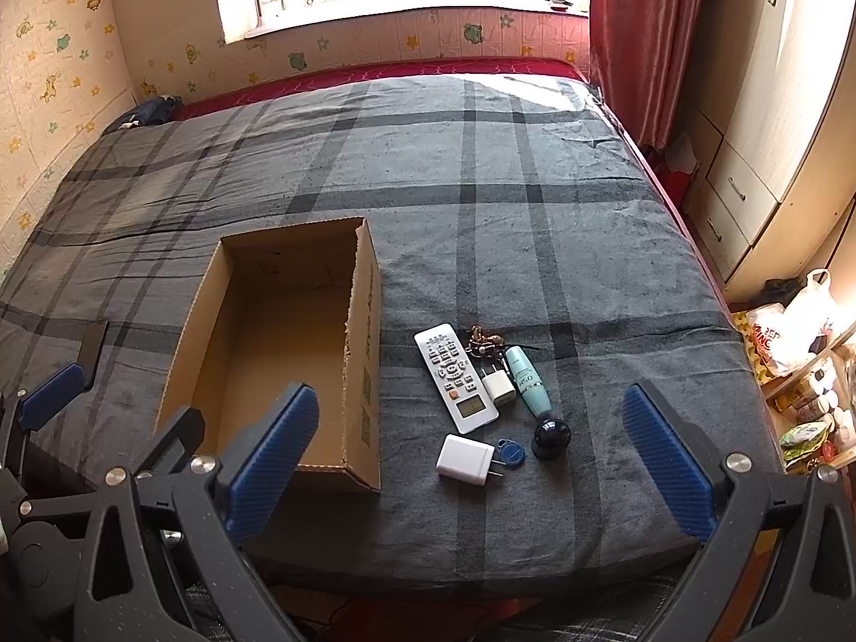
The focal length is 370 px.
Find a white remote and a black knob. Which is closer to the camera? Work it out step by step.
White remote: pixel (465, 396), depth ≈ 38.8 cm
Black knob: pixel (551, 437), depth ≈ 33.3 cm
Comparison: 33.3 < 38.8
Answer: black knob
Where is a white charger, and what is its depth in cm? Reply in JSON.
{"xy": [465, 459], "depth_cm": 33.1}
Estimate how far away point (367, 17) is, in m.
1.071
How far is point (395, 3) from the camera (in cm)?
113.3
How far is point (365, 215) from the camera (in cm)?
60.0
